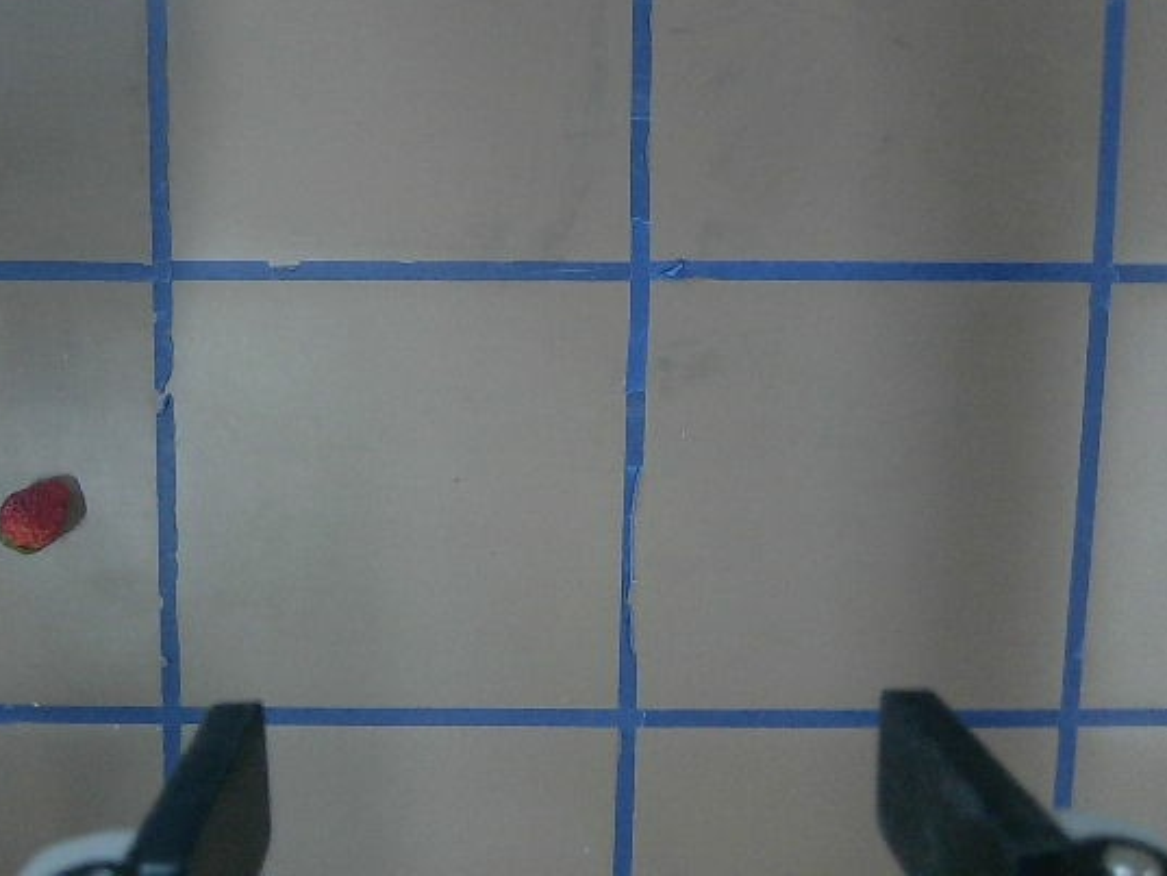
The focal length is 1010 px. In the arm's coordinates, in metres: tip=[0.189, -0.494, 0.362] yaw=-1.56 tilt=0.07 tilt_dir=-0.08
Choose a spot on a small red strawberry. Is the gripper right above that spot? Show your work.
Small red strawberry: at (44, 511)
Spot straight below the gripper: (517, 443)
Error right in the picture ≈ -0.238 m
Error up in the picture ≈ -0.026 m
Picture right, in the arm's axes = (cos(yaw), sin(yaw)) = (cos(-1.56), sin(-1.56)) = (0.011, -1.000)
Picture up, in the arm's axes = (-sin(yaw), cos(yaw)) = (1.000, 0.011)
Move = error right * picture right + error up * picture up = -0.238 * (0.011, -1.000) + (-0.026) * (1.000, 0.011) = (-0.029, 0.238) m
New position = tip + move = (0.189, -0.494) + (-0.029, 0.238) = (0.160, -0.256) m
Distance to move = sqrt((-0.029)^2 + 0.238^2) = 0.240 m
Lined up (within 0.02 m)? 0.240 >= 0.02, so no
